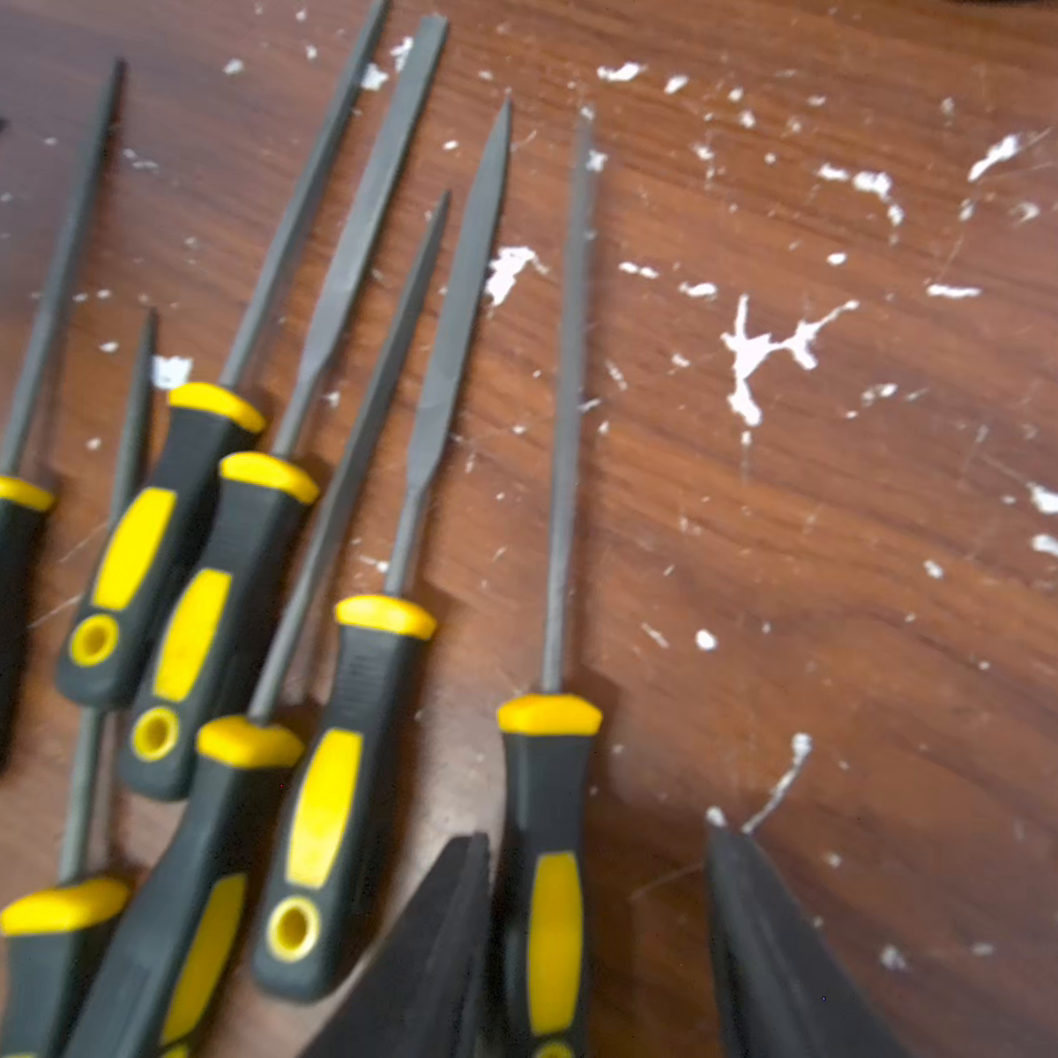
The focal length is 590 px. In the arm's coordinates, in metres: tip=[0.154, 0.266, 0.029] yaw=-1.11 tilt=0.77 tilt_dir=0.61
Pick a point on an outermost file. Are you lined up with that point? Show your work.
Outermost file: at (547, 826)
Spot straight below the gripper: (562, 868)
Gap right in the image ~ -0.003 m
Gap up in the image ~ 0.006 m
Image right, in the arm's axes = (cos(yaw), sin(yaw)) = (cos(-1.11), sin(-1.11)) = (0.445, -0.896)
Image up, in the arm's axes = (-sin(yaw), cos(yaw)) = (0.896, 0.445)
Move = gap right * image right + gap up * image up = -0.003 * (0.445, -0.896) + 0.006 * (0.896, 0.445) = (0.004, 0.005) m
Target = tip + move = (0.154, 0.266) + (0.004, 0.005) = (0.158, 0.271) m
Length of the move = sqrt(0.004**2 + 0.005**2) = 0.006 m
Lined up (within 0.02 m)? 0.006 < 0.02, so yes
